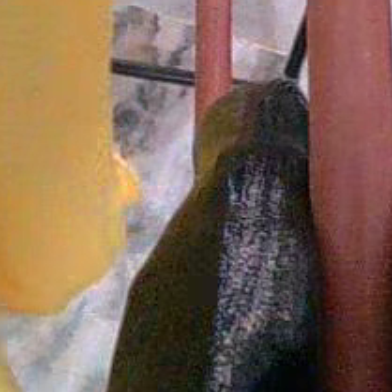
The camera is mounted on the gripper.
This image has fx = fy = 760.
From this vantage point, how far off is the point at (x=237, y=284)?
2.5 in

Is the point at (x=299, y=177) nearer than 7 in to the camera or not?
yes

Camera-to-point at (x=198, y=301) range?
2.4 in

Check whether the distance from the camera to the point at (x=374, y=128) is below 2 in.
no

How far away does the point at (x=270, y=150) sit from the point where this was shot?
2.9 in

